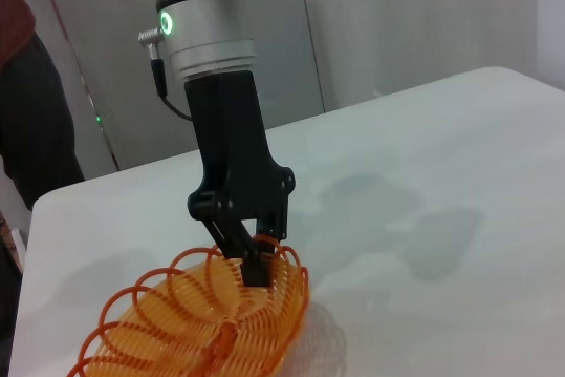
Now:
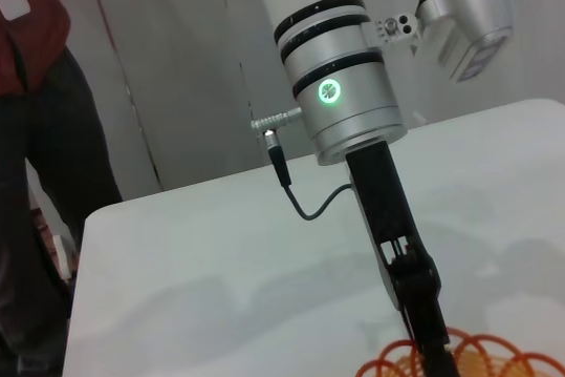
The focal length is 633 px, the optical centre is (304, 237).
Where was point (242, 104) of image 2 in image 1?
hidden
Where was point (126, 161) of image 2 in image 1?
[83, 150]
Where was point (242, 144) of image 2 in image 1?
hidden
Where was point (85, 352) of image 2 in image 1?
[33, 334]
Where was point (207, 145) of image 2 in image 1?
[166, 131]
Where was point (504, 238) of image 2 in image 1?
[457, 201]
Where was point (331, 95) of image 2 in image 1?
moved
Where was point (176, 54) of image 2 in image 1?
[129, 38]
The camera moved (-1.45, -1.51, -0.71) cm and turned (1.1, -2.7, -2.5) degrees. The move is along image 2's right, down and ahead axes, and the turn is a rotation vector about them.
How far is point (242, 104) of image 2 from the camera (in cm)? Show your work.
Match in image 1: hidden, so can't triangulate
Estimated depth ~ 202.8 cm
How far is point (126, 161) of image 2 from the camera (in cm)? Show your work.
Match in image 1: (83, 150)
Lens distortion: small
With the camera's turn undone = (83, 150) rotated by (-1.1, 2.7, 2.5) degrees = (120, 155)
Shift in x = 120 - 126 = -6 px, too small to triangulate
Estimated depth ~ 205.9 cm
